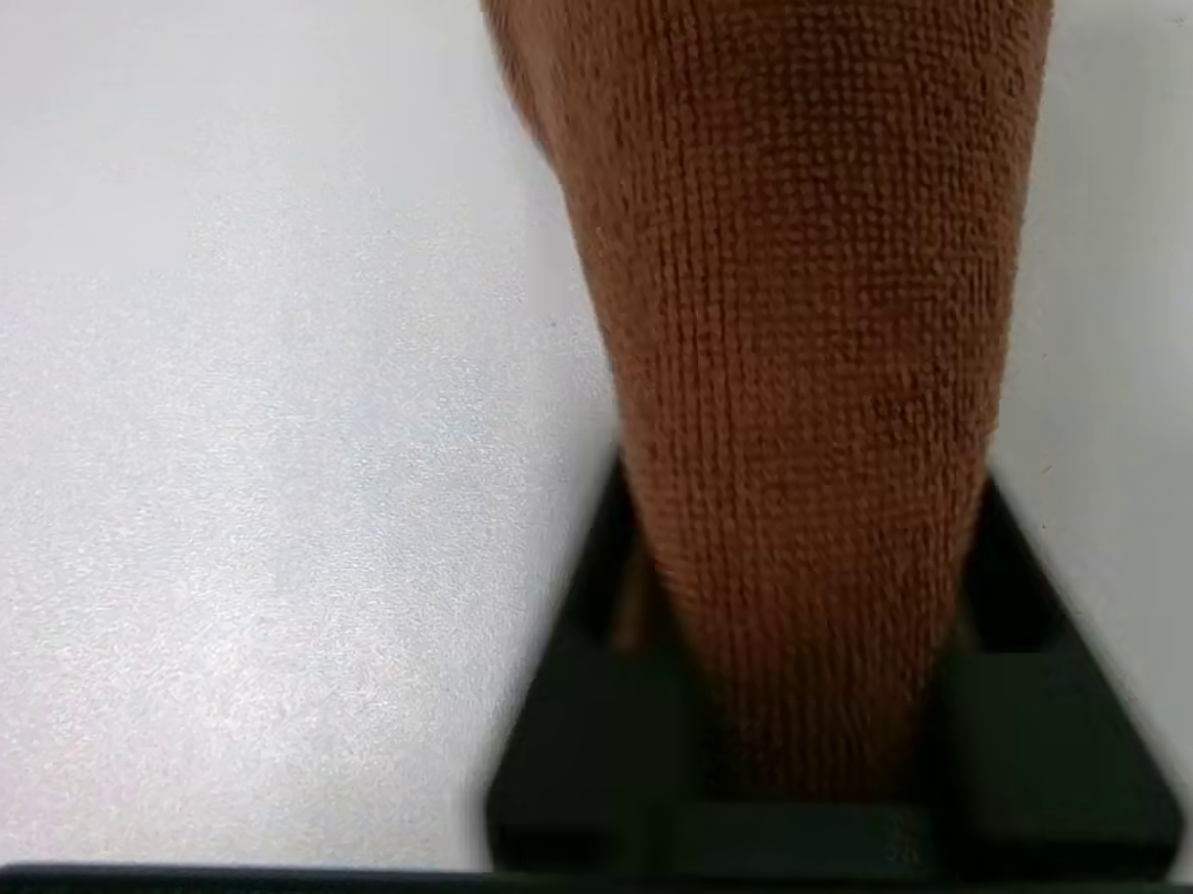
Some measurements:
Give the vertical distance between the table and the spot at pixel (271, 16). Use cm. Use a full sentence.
Relative to the table, the height of the spot at pixel (271, 16) is 0.0 centimeters.
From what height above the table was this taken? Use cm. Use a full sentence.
The camera is 13.8 centimeters above the table.
